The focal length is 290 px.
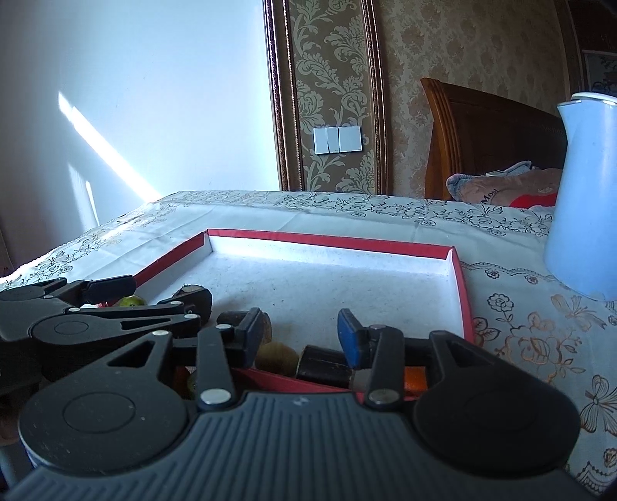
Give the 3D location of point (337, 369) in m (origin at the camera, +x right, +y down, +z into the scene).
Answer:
(0.022, 0.074, 0.159)

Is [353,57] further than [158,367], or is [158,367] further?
[353,57]

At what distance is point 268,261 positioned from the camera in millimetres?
355

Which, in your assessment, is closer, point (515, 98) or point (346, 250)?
point (346, 250)

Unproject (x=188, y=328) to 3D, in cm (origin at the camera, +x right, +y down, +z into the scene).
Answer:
(-5.7, 4.3, 13.6)

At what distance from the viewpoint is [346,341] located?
10.7 cm

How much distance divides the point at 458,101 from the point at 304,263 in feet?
3.721

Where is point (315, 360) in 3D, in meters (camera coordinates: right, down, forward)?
(0.009, 0.070, 0.164)

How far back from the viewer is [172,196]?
789 mm

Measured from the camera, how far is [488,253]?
12.76 inches

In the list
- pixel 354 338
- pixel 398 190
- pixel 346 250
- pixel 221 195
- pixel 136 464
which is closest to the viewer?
pixel 136 464

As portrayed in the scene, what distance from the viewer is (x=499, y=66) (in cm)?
106.8

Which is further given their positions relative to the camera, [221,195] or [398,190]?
[398,190]

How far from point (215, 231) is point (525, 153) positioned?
1658 mm

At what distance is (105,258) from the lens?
1.371 ft

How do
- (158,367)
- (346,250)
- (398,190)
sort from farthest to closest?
(398,190) > (346,250) > (158,367)

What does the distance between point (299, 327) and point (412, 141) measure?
1.086 m

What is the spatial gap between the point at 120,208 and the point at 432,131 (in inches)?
49.17

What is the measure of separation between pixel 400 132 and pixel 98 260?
3.611 ft

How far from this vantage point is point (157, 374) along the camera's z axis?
0.060 meters

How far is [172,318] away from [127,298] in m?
0.105

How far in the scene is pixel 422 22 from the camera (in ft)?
2.916

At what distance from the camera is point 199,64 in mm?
773
